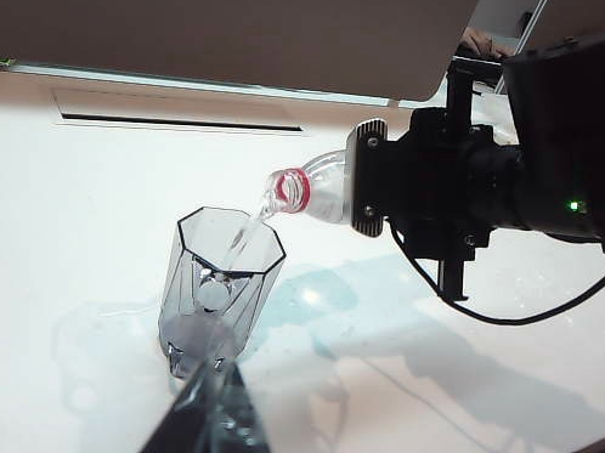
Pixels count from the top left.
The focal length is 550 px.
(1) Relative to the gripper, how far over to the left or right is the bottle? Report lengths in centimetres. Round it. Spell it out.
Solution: four centimetres right
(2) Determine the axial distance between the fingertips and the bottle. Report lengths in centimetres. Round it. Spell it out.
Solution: twenty-nine centimetres
